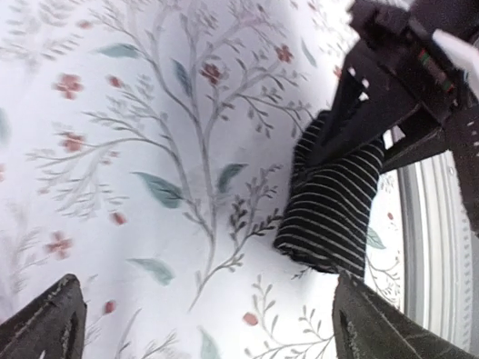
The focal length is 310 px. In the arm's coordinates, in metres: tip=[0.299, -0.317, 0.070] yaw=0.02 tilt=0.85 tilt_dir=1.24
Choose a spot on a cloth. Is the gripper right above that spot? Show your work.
Cloth: pixel (323, 228)
Where the gripper would land: (160, 273)
Error right in the picture ≈ 0.068 m
Error up in the picture ≈ 0.023 m
Picture right, in the arm's axes = (cos(yaw), sin(yaw)) = (cos(0.02), sin(0.02)) = (1.000, 0.020)
Picture up, in the arm's axes = (-sin(yaw), cos(yaw)) = (-0.020, 1.000)
Move = error right × picture right + error up × picture up = 0.068 × (1.000, 0.020) + 0.023 × (-0.020, 1.000) = (0.068, 0.024) m
Target = tip + move = (0.299, -0.317) + (0.068, 0.024) = (0.367, -0.293) m
Length of the move = √(0.068² + 0.024²) = 0.072 m
Lined up (within 0.02 m)? 0.072 ≥ 0.02, so no
